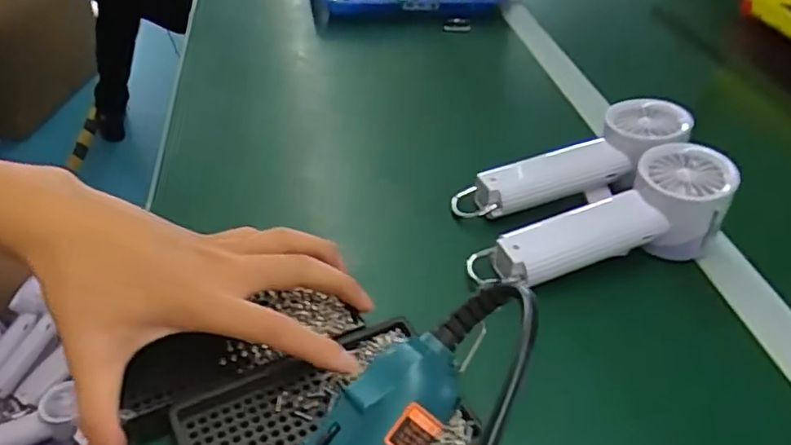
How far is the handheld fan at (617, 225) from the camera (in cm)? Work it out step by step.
Opposite edges: (498, 237), (733, 199)
Physical size ~ 16.4 cm
Apparent size = sqrt((733 - 498)**2 + (237 - 199)**2) = 238 px
Focal length ~ 600 px
Depth = focal length * physical size / apparent size = 600 * 16.4 / 238 = 41.3 cm
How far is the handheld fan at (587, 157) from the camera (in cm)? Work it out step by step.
Opposite edges: (461, 217), (680, 105)
Physical size ~ 18.7 cm
Apparent size = sqrt((680 - 461)**2 + (217 - 105)**2) = 246 px
Depth = focal length * physical size / apparent size = 600 * 18.7 / 246 = 45.6 cm
